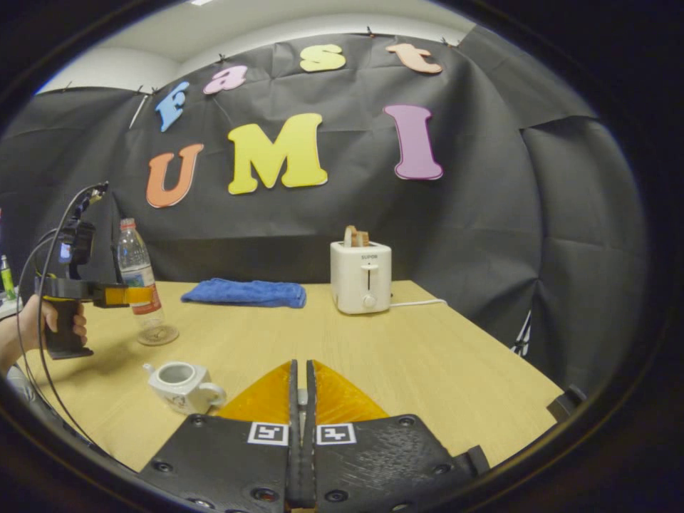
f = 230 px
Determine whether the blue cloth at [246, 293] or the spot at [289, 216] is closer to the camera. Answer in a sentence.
The nearer one is the blue cloth at [246, 293].
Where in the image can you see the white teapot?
[177, 385]
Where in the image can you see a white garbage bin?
The camera can't see the white garbage bin from here.
